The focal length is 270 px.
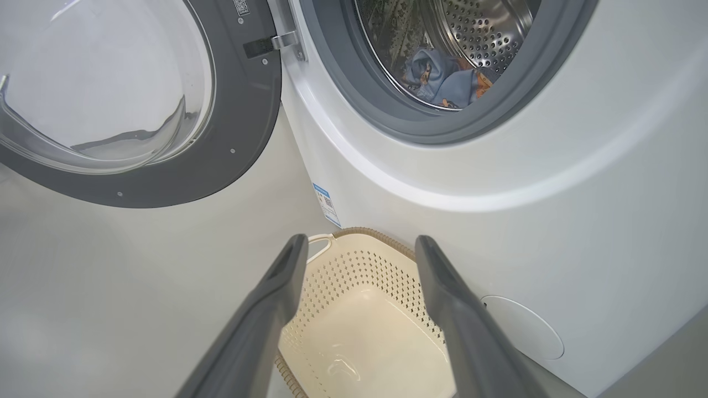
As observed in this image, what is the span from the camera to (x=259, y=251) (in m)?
0.70

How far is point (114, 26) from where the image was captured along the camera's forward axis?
0.32 metres

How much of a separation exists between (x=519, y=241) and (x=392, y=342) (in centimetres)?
29.2

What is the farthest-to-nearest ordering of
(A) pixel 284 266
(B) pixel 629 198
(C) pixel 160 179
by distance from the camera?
(C) pixel 160 179 → (B) pixel 629 198 → (A) pixel 284 266

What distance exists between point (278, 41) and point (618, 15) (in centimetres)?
39.3

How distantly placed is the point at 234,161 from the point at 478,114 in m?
0.40

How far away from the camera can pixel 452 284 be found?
0.258 ft

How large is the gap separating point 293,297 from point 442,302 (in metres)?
0.05

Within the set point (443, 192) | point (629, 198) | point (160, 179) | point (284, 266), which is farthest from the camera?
point (160, 179)

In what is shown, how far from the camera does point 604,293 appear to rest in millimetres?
241

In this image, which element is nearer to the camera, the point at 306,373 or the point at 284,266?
the point at 284,266

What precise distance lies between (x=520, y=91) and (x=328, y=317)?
1.572ft

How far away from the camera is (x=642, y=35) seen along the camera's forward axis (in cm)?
14.8

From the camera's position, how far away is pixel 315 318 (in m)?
0.53

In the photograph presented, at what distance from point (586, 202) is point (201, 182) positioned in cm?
54.3

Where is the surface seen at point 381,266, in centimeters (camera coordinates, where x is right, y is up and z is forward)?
(5.5, -8.7, 50.9)

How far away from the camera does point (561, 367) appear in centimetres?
34.0

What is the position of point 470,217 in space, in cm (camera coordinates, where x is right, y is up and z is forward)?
(14.0, 0.4, 32.1)

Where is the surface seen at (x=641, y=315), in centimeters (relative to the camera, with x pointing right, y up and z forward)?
(25.5, -8.4, 22.3)

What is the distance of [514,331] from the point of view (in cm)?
37.5

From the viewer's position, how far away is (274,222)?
781 millimetres

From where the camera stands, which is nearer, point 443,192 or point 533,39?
point 533,39
